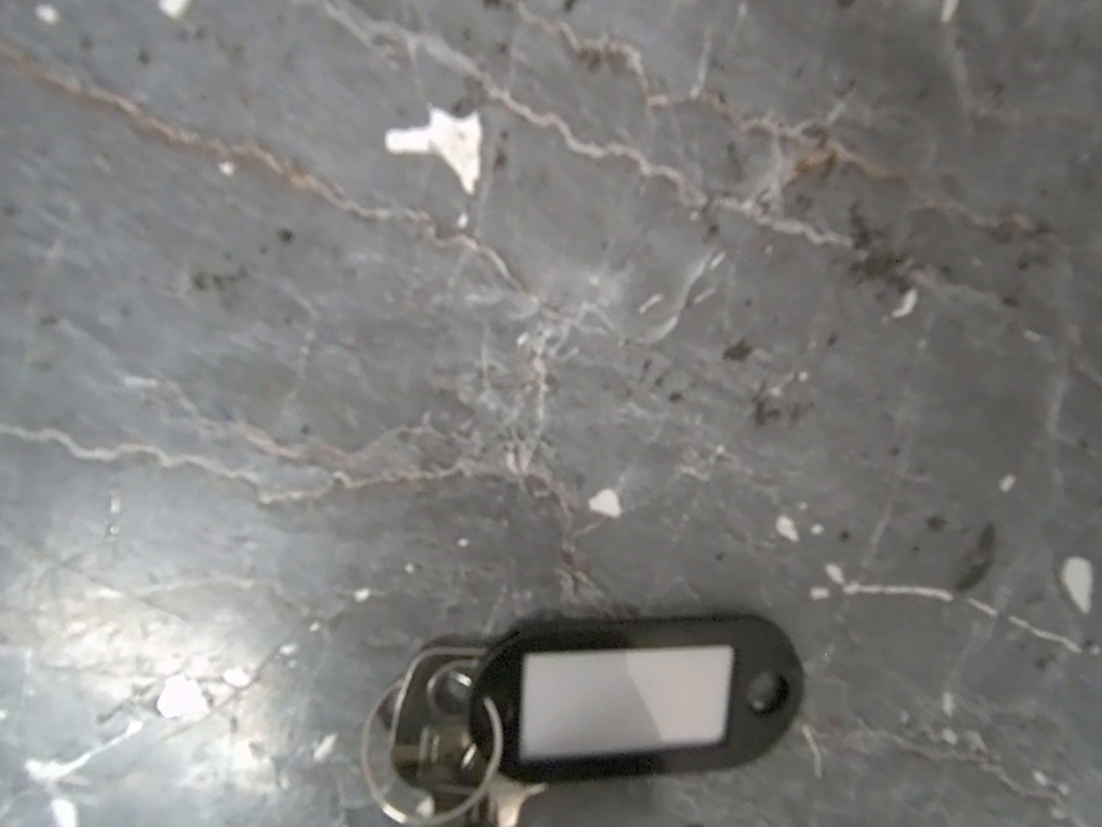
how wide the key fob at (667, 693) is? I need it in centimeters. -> The real width of the key fob at (667, 693) is roughly 2.2 centimeters.
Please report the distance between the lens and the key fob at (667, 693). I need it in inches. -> The range from the camera to the key fob at (667, 693) is 3.9 inches.
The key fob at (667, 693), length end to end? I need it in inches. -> The longest visible dimension of the key fob at (667, 693) is 1.9 inches.
